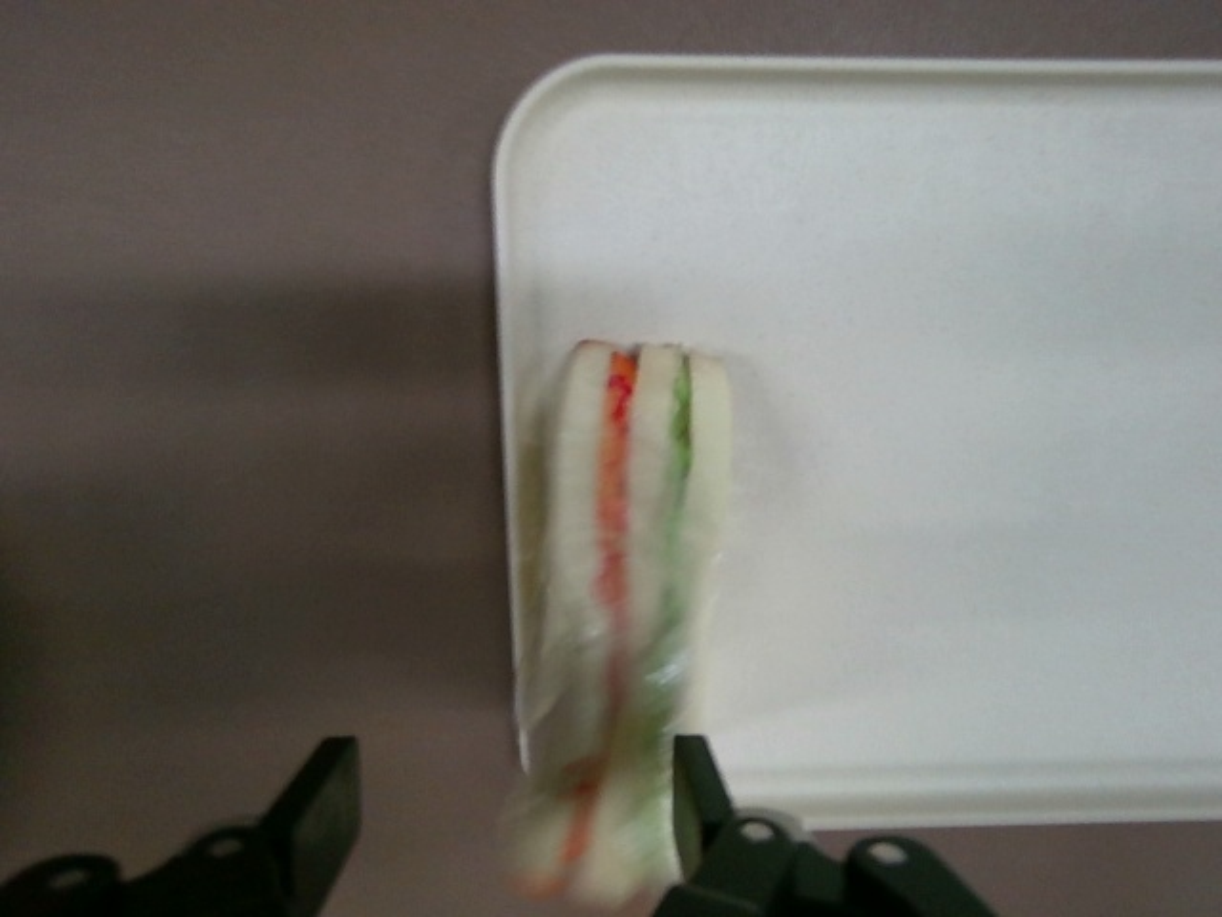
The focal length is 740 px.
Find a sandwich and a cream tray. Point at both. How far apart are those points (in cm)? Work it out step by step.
Sandwich: at (632, 574), depth: about 19.9 cm
Cream tray: at (957, 383), depth: about 25.2 cm
Offset across the image: about 12.6 cm
Depth offset = 25.2 - 19.9 = 5.3 cm
Straight-line distance = sqrt(offset across the image^2 + depth offset^2) = sqrt(12.6^2 + 5.3^2) = 13.7 cm
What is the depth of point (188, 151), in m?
0.224
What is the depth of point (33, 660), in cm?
27.1
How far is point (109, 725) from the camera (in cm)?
27.9
